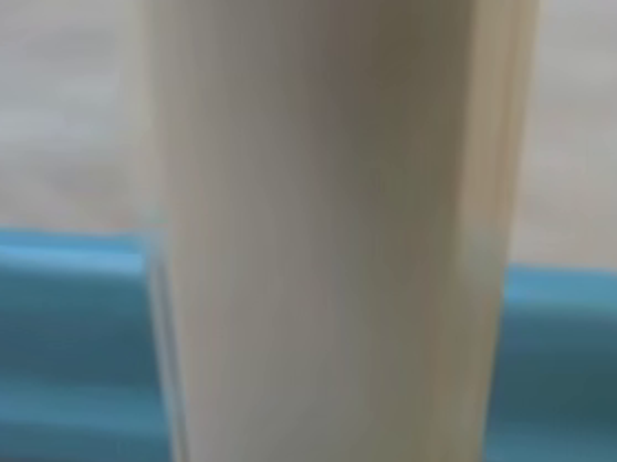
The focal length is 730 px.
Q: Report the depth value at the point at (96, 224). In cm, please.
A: 54.1 cm
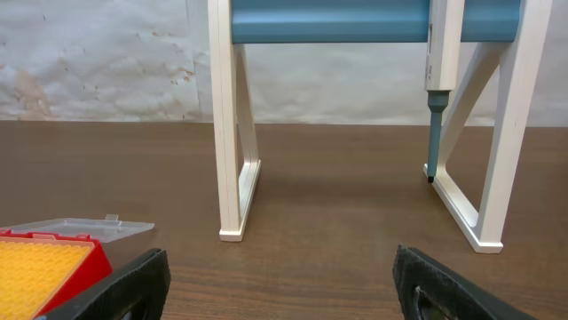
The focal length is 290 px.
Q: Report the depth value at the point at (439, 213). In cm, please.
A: 37.8 cm
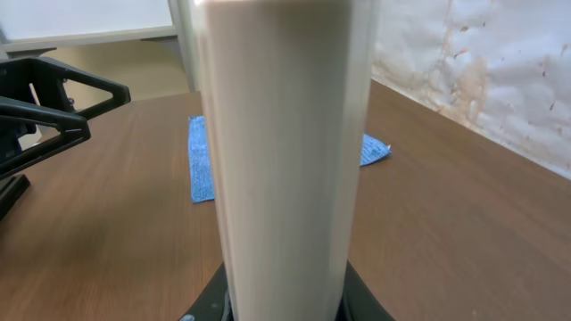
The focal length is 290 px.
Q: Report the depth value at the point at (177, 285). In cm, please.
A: 29.1 cm
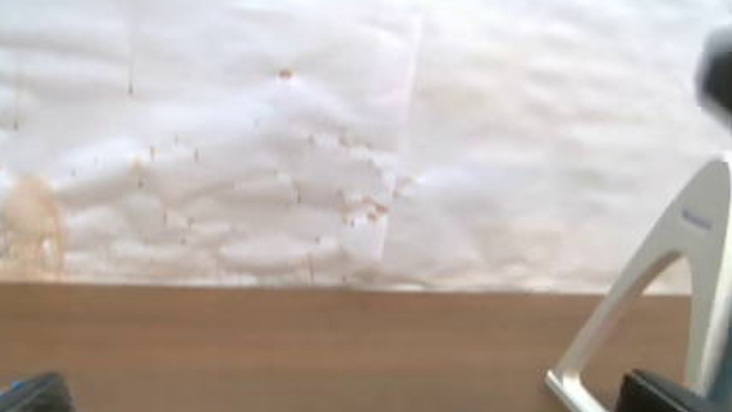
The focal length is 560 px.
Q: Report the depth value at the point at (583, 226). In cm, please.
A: 78.1 cm
